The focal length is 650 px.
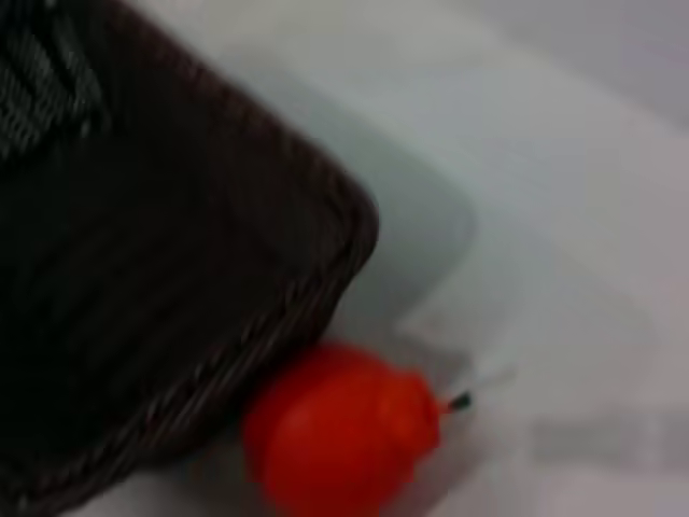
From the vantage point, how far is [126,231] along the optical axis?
365 millimetres

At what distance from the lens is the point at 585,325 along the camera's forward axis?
0.317m

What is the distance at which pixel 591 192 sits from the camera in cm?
35.5

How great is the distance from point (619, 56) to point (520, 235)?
5.74 inches

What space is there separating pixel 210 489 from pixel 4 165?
234 mm

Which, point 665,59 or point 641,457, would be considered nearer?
point 641,457

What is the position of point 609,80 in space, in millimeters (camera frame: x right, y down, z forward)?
(154, -108, 394)

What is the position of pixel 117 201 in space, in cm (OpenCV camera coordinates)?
(-13.4, -3.3, 37.6)

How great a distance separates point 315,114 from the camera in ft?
1.307

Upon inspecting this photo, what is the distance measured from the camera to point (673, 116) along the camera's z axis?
1.233 ft

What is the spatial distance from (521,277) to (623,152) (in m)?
0.100

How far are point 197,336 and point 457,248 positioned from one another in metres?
0.141

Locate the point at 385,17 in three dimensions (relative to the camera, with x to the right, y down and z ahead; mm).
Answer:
(23, -161, 435)

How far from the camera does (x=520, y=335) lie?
0.317 m

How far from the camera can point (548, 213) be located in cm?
35.1

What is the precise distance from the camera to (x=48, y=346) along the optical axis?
331mm

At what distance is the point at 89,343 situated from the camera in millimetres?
330

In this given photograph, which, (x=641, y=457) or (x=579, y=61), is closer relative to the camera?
(x=641, y=457)

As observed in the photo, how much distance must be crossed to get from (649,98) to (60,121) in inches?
13.66

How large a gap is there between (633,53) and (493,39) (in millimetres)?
85
